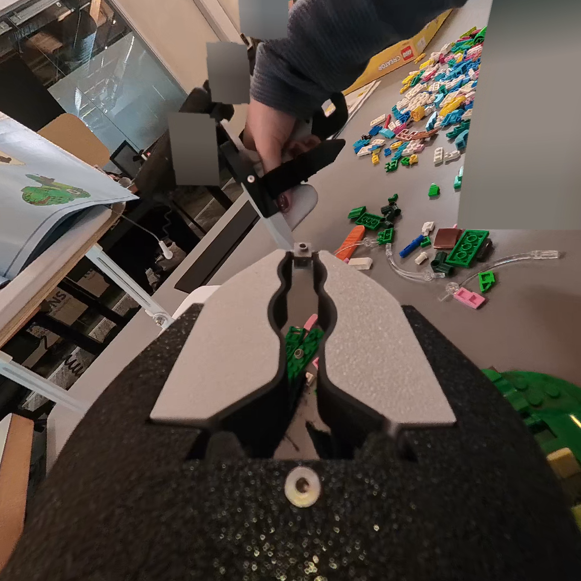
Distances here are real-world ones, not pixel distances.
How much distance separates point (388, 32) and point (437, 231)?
15.8 cm

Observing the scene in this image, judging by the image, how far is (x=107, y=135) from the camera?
10.823 feet

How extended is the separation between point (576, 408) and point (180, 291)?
1.607 ft

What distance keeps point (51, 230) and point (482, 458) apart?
322mm

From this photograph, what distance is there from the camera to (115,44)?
3230 millimetres

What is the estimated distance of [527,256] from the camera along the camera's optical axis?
0.182 m

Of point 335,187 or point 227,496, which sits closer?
point 227,496

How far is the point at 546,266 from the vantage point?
0.563 ft

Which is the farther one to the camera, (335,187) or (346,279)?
(335,187)

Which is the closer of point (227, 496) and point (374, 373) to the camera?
point (227, 496)

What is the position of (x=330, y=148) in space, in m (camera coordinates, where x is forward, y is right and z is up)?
(0.253, 0.035, 0.124)

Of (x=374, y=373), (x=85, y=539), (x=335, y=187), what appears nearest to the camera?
(x=85, y=539)

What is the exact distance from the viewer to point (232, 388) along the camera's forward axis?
0.233ft

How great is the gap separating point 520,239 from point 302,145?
0.639 feet

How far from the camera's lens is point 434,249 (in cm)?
23.2

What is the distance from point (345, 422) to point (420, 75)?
58.7 cm

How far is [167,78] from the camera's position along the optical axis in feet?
11.747

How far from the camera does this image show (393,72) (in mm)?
575

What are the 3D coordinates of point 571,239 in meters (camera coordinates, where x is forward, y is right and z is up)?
(0.172, 0.166, 0.031)

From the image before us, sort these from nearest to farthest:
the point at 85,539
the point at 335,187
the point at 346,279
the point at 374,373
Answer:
the point at 85,539, the point at 374,373, the point at 346,279, the point at 335,187

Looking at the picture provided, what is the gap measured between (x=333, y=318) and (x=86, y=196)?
319 mm

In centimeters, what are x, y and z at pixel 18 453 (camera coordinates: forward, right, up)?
(39.6, -33.4, -19.8)

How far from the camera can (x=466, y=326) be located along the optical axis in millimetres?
180
